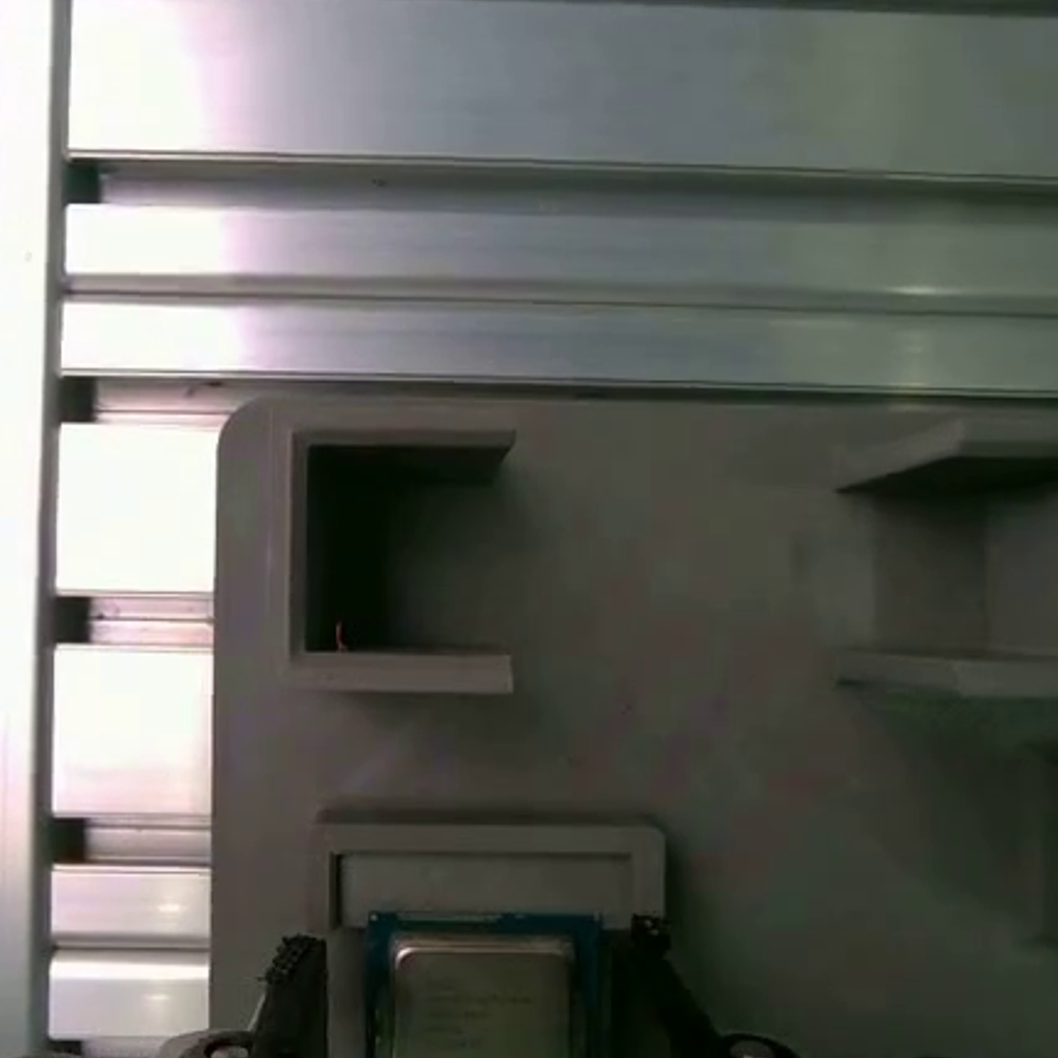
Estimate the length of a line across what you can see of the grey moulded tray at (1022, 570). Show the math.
Real size ≈ 3.8 cm
Opposite edges: (1016, 418), (1016, 695)
Size in the image = 695 - 418 = 277 px
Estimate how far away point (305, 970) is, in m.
0.14
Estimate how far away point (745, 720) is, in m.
0.17
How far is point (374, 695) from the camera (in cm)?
17.0
